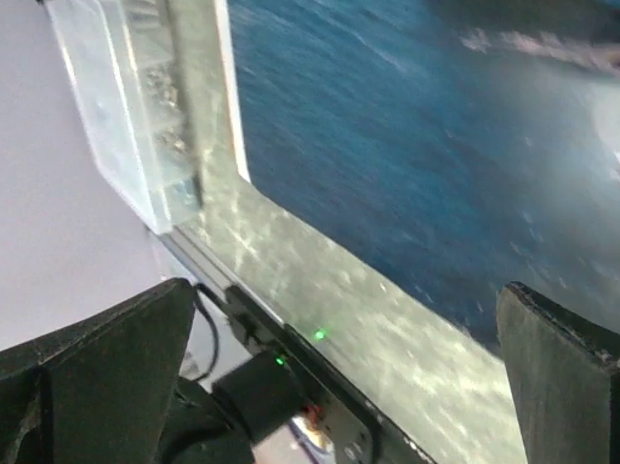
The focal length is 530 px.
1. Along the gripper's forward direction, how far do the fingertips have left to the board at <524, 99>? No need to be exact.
7 centimeters
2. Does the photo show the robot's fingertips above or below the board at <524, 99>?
below
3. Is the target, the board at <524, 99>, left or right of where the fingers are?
right
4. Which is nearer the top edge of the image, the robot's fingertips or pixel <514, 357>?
the robot's fingertips
